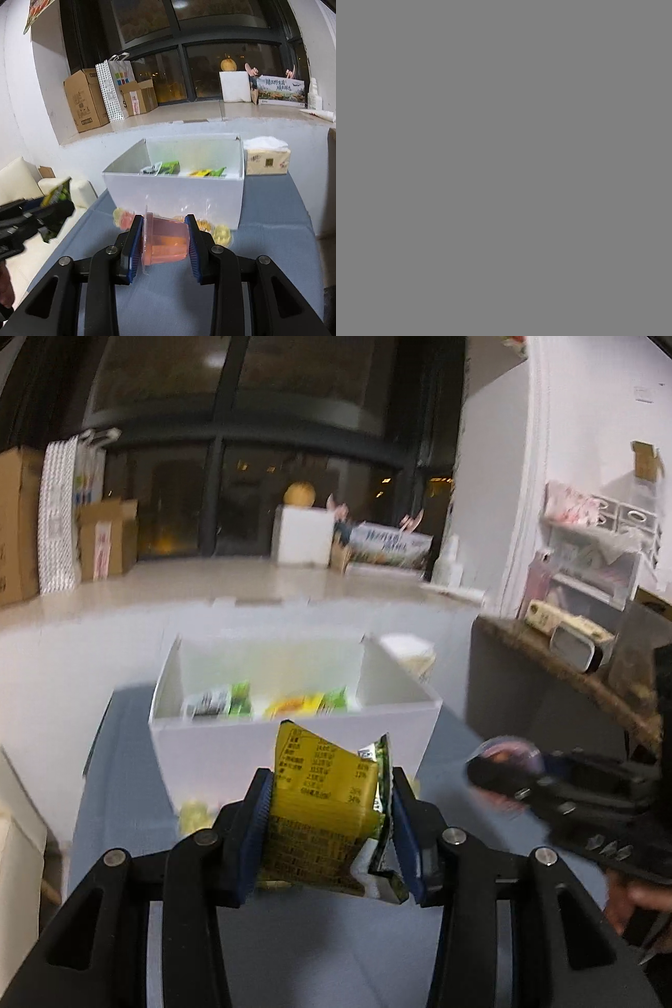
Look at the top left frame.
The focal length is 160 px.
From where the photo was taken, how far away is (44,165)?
98.7 cm

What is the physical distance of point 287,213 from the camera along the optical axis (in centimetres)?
26.3

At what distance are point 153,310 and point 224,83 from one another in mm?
949

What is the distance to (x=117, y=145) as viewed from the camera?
68.9 cm

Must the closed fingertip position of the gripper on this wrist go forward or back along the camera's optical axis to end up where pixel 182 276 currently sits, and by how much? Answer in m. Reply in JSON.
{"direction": "forward", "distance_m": 0.086}

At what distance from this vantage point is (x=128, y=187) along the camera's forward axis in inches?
12.21

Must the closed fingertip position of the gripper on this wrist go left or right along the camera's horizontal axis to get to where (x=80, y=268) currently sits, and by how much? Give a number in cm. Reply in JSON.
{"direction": "left", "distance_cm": 4.3}

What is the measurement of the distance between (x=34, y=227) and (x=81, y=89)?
3.124 ft

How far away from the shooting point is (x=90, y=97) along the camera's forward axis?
792mm

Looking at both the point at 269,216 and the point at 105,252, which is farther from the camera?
the point at 269,216

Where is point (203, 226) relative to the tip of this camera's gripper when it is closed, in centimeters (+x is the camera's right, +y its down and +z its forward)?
(6.6, 5.7, 13.7)

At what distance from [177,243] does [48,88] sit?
109.5 cm

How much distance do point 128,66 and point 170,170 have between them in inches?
36.84

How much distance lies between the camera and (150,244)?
3.52 inches

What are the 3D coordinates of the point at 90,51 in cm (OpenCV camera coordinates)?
(-62.2, -98.3, 94.3)

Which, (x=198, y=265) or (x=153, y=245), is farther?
(x=153, y=245)

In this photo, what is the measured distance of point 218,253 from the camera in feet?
0.235

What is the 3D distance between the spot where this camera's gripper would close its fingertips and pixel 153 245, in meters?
0.038

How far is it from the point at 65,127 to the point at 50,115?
140mm

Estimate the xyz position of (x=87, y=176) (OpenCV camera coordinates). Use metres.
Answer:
(-0.481, 0.043, 0.866)

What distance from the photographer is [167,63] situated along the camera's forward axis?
36.69 inches

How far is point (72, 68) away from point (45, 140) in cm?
58.0

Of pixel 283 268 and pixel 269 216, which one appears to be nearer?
pixel 283 268

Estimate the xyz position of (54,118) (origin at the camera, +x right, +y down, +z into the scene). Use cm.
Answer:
(-69.2, -31.8, 76.3)

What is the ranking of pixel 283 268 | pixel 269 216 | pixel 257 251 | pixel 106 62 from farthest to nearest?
pixel 106 62, pixel 269 216, pixel 257 251, pixel 283 268

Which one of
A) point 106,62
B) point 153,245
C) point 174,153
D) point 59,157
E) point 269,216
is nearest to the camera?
point 153,245

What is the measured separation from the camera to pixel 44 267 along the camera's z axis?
0.763ft
